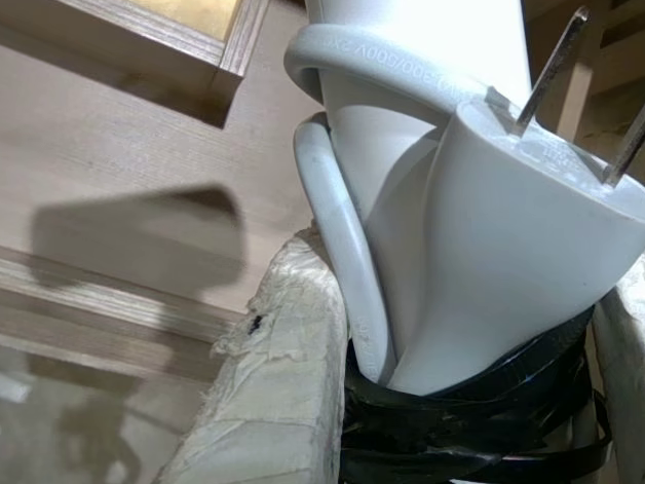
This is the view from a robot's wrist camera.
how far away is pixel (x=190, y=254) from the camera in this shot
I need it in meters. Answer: Approx. 0.587 meters
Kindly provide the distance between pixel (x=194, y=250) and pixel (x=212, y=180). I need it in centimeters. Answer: Approx. 6.2 centimeters
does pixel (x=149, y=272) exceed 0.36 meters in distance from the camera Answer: Yes
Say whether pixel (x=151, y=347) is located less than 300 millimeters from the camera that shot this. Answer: No
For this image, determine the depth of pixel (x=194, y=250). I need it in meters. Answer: Approx. 0.589 meters
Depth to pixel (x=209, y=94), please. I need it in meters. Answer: Approx. 0.551 meters
